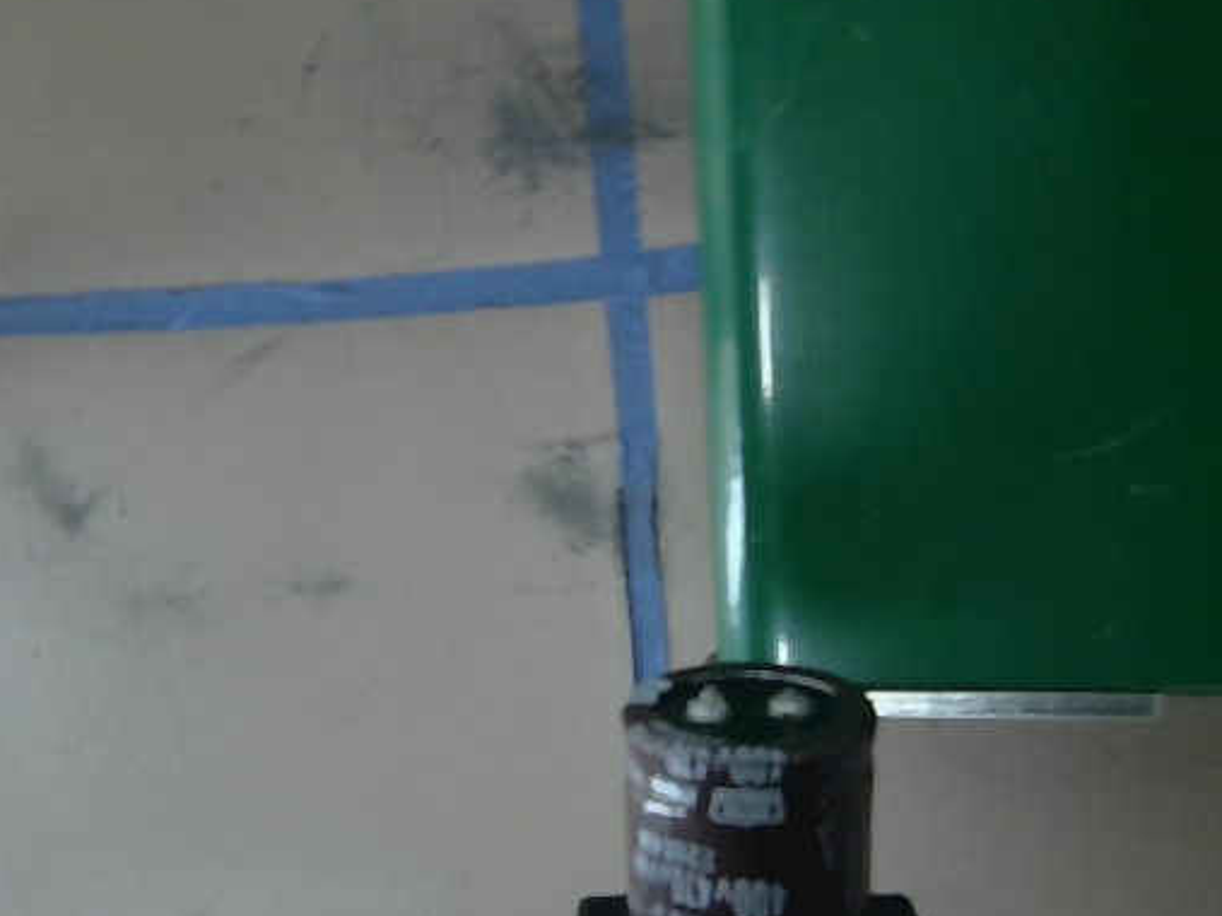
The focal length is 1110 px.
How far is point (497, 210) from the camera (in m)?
0.27
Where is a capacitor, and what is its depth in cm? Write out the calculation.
Position in the image: (748, 755)
Opposite edges: (627, 902), (864, 902)
Size in the image = 864 - 627 = 237 px
Real size ≈ 2.8 cm
Depth = focal length · real size / size in the image = 1110 · 2.8 / 237 = 13.1 cm
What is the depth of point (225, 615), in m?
0.32
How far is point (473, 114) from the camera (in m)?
0.26
